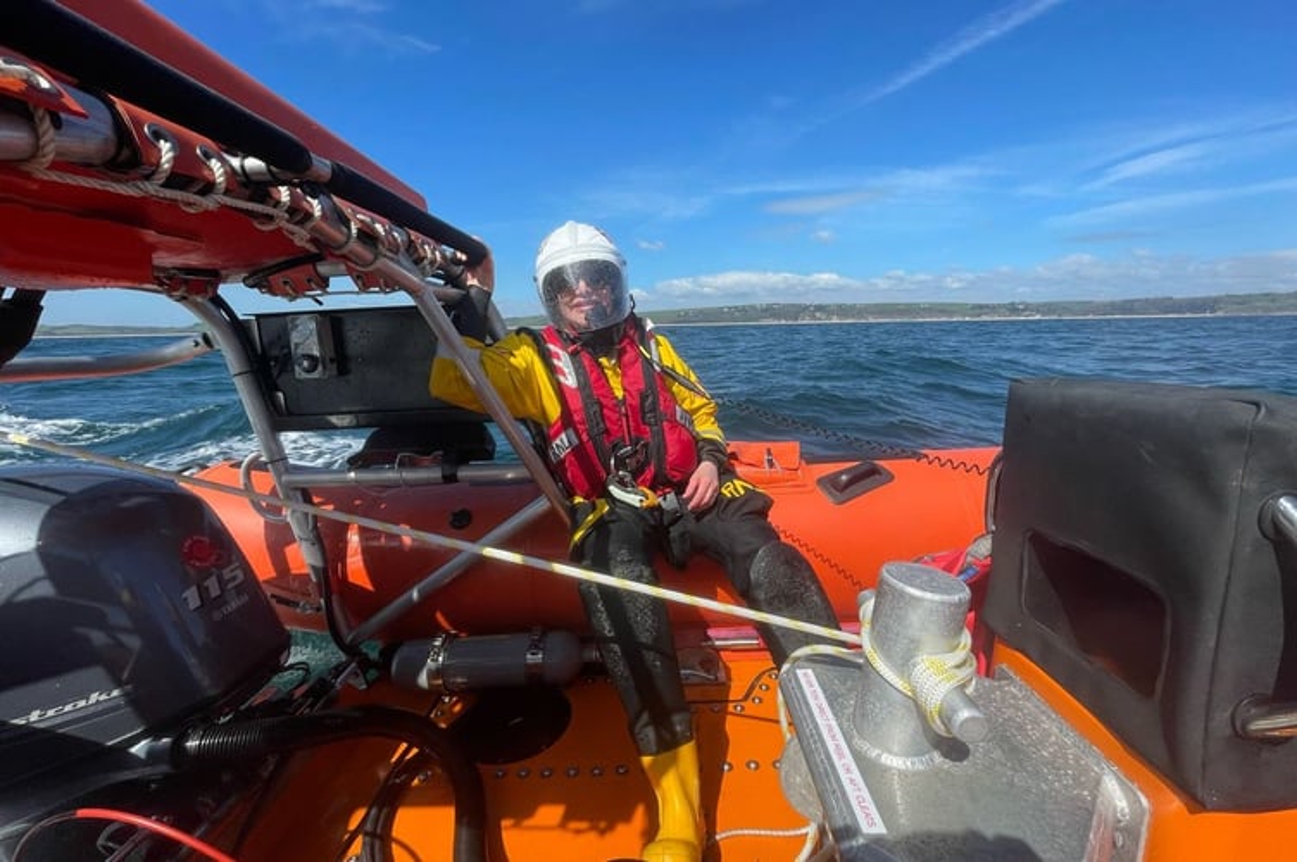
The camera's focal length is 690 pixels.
> Compute the depth of the white rope coil in camera coordinates. A rough figure will do.
0.8 meters
> Length of the red lifejacket (longest side)? A rough figure will do.
0.5 meters
> How far from the camera would you say the red lifejacket is? A rough figure will do.
1.9 meters
> What's the orange sponson at (552, 595)'s width? A rough figure will do.
0.5 meters
